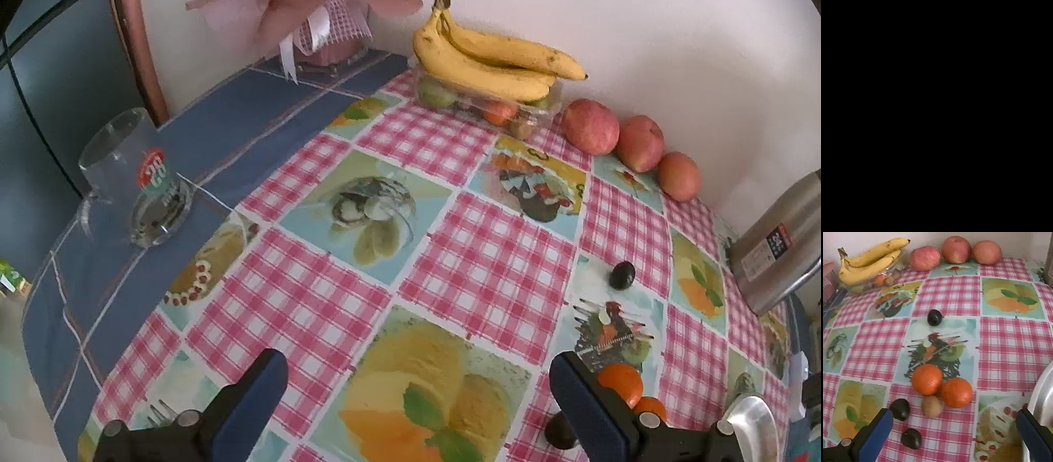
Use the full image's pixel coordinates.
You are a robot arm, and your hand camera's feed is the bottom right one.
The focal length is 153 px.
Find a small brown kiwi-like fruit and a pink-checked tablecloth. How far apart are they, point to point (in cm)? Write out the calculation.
Small brown kiwi-like fruit: at (932, 406), depth ≈ 17.0 cm
Pink-checked tablecloth: at (1006, 345), depth ≈ 21.3 cm
Offset across the image ≈ 12.8 cm
Depth offset = 21.3 - 17.0 = 4.3 cm
Straight-line distance = sqrt(offset across the image^2 + depth offset^2) = sqrt(12.8^2 + 4.3^2) = 13.5 cm
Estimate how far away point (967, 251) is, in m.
0.298
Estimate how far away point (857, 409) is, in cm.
20.3
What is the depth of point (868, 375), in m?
0.225
